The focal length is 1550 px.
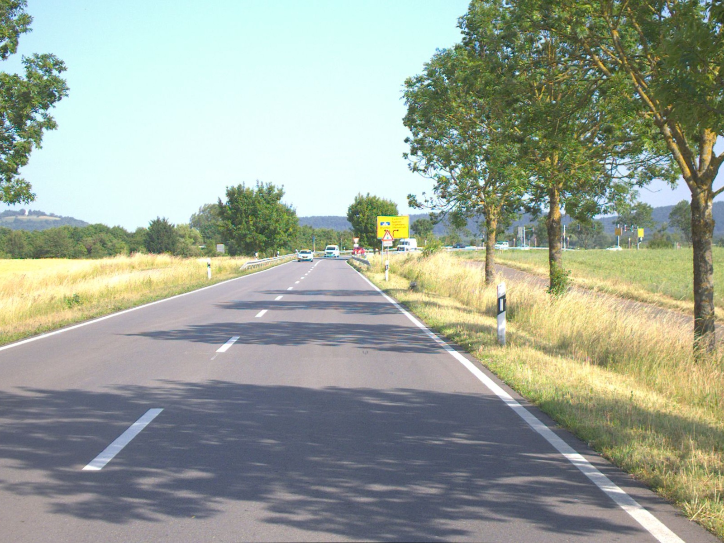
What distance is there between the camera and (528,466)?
10.9 metres

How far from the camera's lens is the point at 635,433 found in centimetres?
1245

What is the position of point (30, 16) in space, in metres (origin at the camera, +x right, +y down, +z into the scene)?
(-6.22, -4.75, 28.96)

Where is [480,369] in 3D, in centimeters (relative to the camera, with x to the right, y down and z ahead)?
(147, 121, 1926)

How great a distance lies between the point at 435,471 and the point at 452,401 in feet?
15.4

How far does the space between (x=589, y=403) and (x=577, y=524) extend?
20.0 ft

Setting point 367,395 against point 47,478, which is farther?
point 367,395

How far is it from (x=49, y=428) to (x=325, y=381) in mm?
5012

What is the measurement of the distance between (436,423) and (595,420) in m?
1.37

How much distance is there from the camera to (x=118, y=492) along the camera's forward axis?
968 centimetres

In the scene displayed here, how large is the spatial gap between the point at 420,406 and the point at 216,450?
12.2 ft

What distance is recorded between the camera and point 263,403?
49.4 feet

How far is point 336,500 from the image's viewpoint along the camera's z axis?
9.44m

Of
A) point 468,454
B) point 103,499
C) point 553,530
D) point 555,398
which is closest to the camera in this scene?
point 553,530

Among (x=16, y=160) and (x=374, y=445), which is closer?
(x=374, y=445)

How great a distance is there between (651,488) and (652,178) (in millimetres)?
24828

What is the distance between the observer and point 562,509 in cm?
909

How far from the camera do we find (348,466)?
1090 centimetres

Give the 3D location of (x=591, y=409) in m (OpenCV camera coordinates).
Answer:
(2.11, 1.26, 14.30)

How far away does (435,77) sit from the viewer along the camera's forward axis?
35086 millimetres

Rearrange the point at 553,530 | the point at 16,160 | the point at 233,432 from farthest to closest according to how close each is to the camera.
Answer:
the point at 16,160 > the point at 233,432 > the point at 553,530

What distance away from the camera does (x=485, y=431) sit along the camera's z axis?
12983mm
